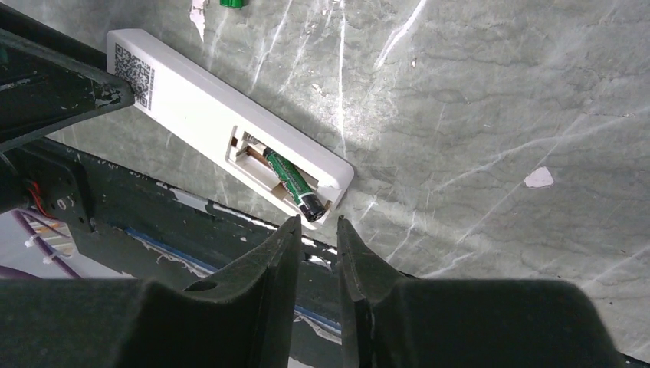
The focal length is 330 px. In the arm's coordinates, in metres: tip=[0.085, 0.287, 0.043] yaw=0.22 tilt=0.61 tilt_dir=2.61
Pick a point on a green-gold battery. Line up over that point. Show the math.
Green-gold battery: at (305, 198)
Spot straight below the gripper: (325, 217)
Gap right in the image ≈ -0.008 m
Gap up in the image ≈ 0.008 m
Image right, in the arm's axes = (cos(yaw), sin(yaw)) = (cos(0.22), sin(0.22)) = (0.976, 0.218)
Image up, in the arm's axes = (-sin(yaw), cos(yaw)) = (-0.218, 0.976)
Move = gap right · image right + gap up · image up = -0.008 · (0.976, 0.218) + 0.008 · (-0.218, 0.976) = (-0.010, 0.006) m
Target = tip + move = (0.085, 0.287) + (-0.010, 0.006) = (0.075, 0.293) m
Length of the move = √((-0.010)² + 0.006²) = 0.012 m
Lined up already (within 0.02 m)? 0.012 < 0.02, so yes
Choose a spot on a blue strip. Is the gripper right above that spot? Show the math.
Blue strip: at (136, 234)
Spot straight below the gripper: (325, 217)
Gap right in the image ≈ -0.189 m
Gap up in the image ≈ -0.082 m
Image right, in the arm's axes = (cos(yaw), sin(yaw)) = (cos(0.22), sin(0.22)) = (0.976, 0.218)
Image up, in the arm's axes = (-sin(yaw), cos(yaw)) = (-0.218, 0.976)
Move = gap right · image right + gap up · image up = -0.189 · (0.976, 0.218) + (-0.082) · (-0.218, 0.976) = (-0.167, -0.121) m
Target = tip + move = (0.085, 0.287) + (-0.167, -0.121) = (-0.082, 0.166) m
Length of the move = √((-0.167)² + (-0.121)²) = 0.206 m
Lined up (within 0.02 m)? 0.206 ≥ 0.02, so no
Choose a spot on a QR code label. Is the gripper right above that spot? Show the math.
QR code label: at (134, 70)
Spot straight below the gripper: (325, 217)
Gap right in the image ≈ -0.114 m
Gap up in the image ≈ 0.058 m
Image right, in the arm's axes = (cos(yaw), sin(yaw)) = (cos(0.22), sin(0.22)) = (0.976, 0.218)
Image up, in the arm's axes = (-sin(yaw), cos(yaw)) = (-0.218, 0.976)
Move = gap right · image right + gap up · image up = -0.114 · (0.976, 0.218) + 0.058 · (-0.218, 0.976) = (-0.124, 0.032) m
Target = tip + move = (0.085, 0.287) + (-0.124, 0.032) = (-0.039, 0.319) m
Length of the move = √((-0.124)² + 0.032²) = 0.128 m
Lined up (within 0.02 m)? 0.128 ≥ 0.02, so no
